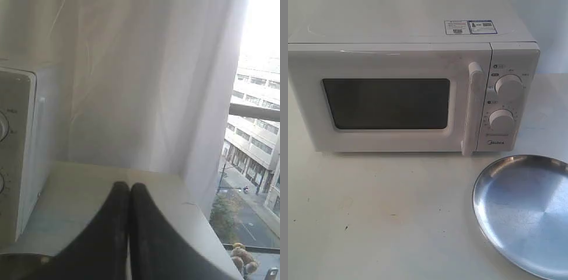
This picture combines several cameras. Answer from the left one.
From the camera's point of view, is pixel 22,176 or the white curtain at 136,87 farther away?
the white curtain at 136,87
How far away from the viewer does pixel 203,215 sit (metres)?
0.65 metres
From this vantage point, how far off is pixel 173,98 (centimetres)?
83 centimetres
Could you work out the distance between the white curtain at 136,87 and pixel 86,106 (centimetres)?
15 centimetres
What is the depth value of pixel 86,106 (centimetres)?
81 centimetres
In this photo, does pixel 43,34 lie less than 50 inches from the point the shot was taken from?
yes
